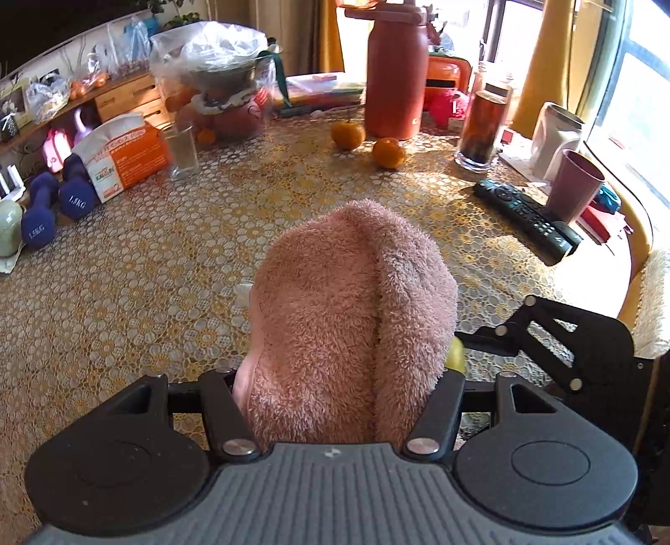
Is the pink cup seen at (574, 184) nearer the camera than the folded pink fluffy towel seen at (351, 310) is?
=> No
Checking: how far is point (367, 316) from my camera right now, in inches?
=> 3.9 inches
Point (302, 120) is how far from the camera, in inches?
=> 21.1 inches
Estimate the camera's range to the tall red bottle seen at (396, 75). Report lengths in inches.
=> 15.9 inches
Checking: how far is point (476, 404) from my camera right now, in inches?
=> 3.4 inches
